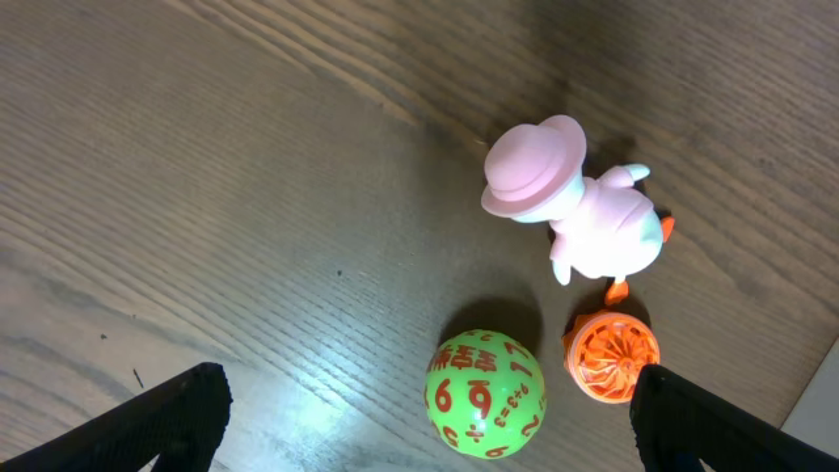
> From the jaws, how far left or right is the pink toy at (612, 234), in cm? Answer in JSON. Use signs: + is right.
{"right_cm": 10.1}
> Project the fingertip-to-pink toy vector onto the approach axis: how long is it, in cm? Answer in JSON.
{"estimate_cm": 13.0}
